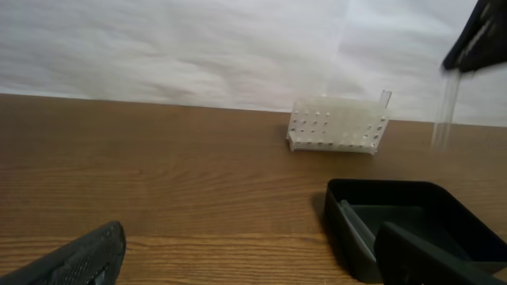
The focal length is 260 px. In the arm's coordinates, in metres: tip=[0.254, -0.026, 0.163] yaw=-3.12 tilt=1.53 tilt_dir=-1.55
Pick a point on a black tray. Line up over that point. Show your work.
Black tray: pixel (414, 204)
Spot straight below the gripper: below the picture
Error right in the picture ≈ 0.266 m
Error up in the picture ≈ 0.232 m
Picture right, in the arm's axes = (cos(yaw), sin(yaw)) = (cos(-3.12), sin(-3.12)) = (-1.000, -0.022)
Picture up, in the arm's axes = (-sin(yaw), cos(yaw)) = (0.022, -1.000)
Move = error right × picture right + error up × picture up = 0.266 × (-1.000, -0.022) + 0.232 × (0.022, -1.000) = (-0.261, -0.238) m
Goal = tip + move = (0.254, -0.026) + (-0.261, -0.238) = (-0.007, -0.264) m
Length of the move = √((-0.261)² + (-0.238)²) = 0.353 m
Lined up before the move (within 0.02 m)? 0.353 ≥ 0.02, so no
